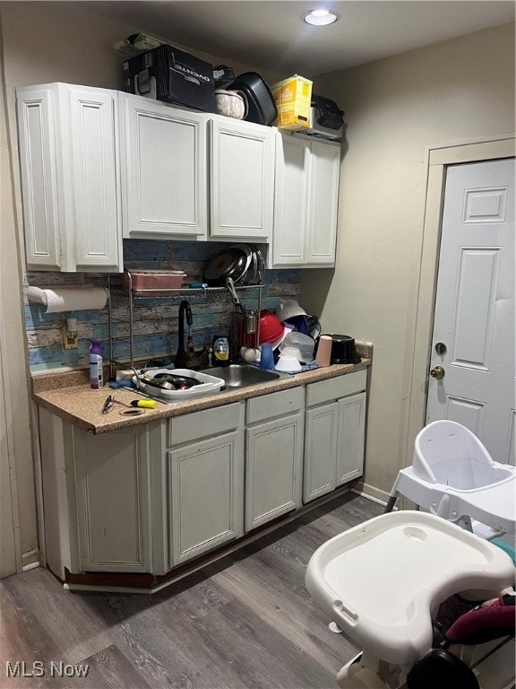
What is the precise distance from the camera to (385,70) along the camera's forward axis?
2.90m

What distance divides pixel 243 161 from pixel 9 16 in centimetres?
117

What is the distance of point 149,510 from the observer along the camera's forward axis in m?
2.27

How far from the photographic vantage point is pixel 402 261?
9.73ft

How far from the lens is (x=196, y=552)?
2438 millimetres

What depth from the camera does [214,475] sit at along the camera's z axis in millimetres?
2459

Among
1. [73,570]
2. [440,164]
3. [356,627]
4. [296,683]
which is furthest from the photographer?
[440,164]

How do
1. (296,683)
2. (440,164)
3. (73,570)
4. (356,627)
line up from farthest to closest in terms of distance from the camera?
(440,164), (73,570), (296,683), (356,627)

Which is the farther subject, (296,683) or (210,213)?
(210,213)

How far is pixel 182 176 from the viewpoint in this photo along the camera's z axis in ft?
8.03

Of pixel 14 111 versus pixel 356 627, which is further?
pixel 14 111

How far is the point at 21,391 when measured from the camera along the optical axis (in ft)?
7.76

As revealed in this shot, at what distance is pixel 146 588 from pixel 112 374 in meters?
1.03

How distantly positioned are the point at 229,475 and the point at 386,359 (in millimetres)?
1238

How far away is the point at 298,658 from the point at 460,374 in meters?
1.63

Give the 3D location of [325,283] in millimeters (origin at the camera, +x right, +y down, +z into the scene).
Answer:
(453, -405, 3410)

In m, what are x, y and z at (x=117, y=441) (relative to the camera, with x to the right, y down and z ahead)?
(-0.60, 0.42, 2.20)

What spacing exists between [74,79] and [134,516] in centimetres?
199

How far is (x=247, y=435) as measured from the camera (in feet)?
8.46

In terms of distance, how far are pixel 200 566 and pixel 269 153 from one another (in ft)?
7.19

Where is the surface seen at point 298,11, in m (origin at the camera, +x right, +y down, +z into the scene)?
(0.18, -1.49, 2.28)

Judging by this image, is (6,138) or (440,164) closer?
(6,138)

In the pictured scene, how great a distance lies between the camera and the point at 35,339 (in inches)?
93.1
